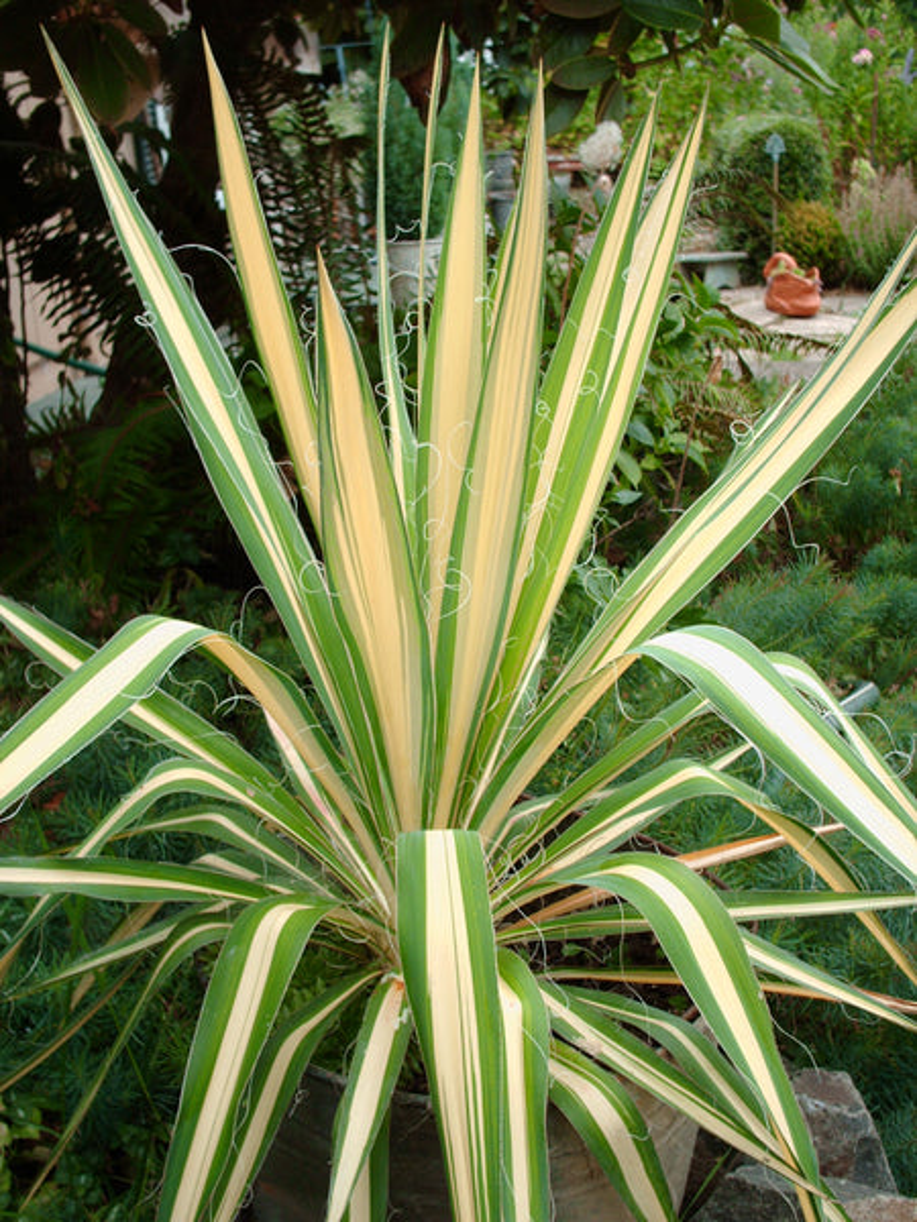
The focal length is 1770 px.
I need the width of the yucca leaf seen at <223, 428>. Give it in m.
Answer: 0.041
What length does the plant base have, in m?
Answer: 0.272
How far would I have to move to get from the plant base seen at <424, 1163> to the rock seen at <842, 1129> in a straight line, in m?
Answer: 0.370
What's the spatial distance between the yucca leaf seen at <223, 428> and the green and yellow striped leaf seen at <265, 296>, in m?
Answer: 0.092
